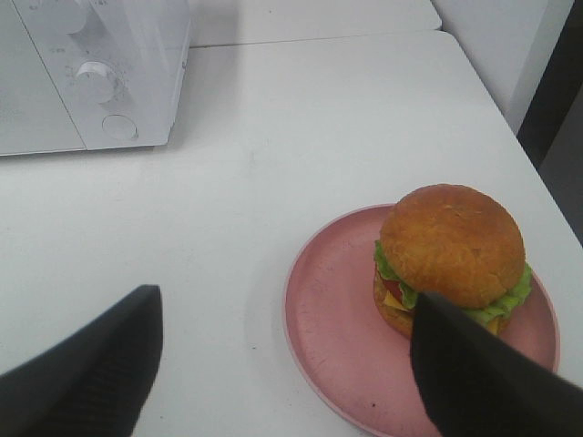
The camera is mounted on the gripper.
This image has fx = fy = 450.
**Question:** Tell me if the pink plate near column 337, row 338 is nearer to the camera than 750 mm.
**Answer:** yes

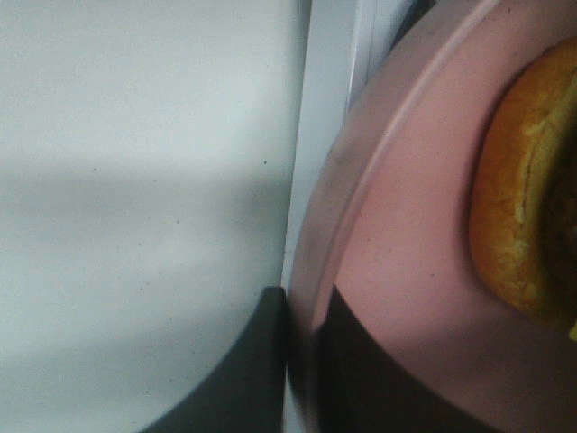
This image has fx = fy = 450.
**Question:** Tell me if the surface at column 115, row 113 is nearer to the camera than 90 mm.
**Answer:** no

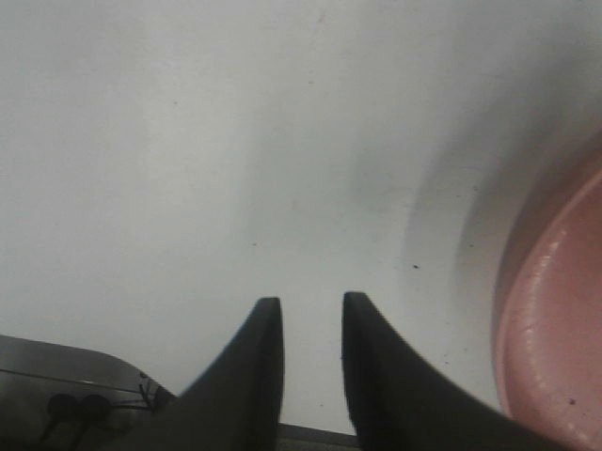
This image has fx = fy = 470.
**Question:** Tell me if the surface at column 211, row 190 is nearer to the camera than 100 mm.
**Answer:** no

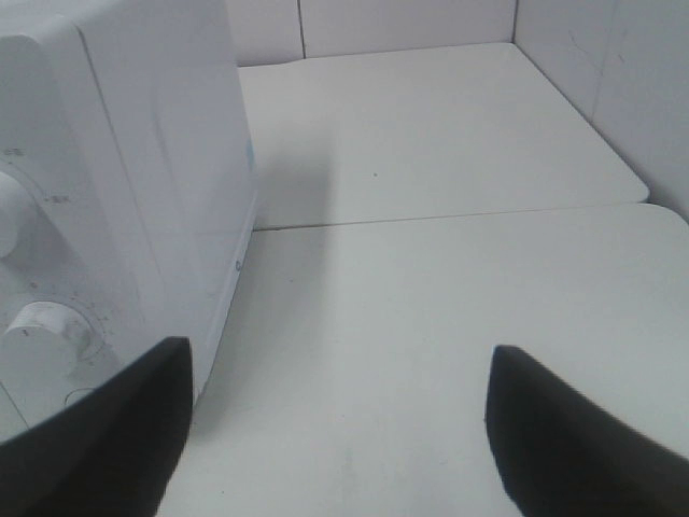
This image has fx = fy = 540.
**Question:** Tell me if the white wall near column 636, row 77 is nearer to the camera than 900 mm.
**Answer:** yes

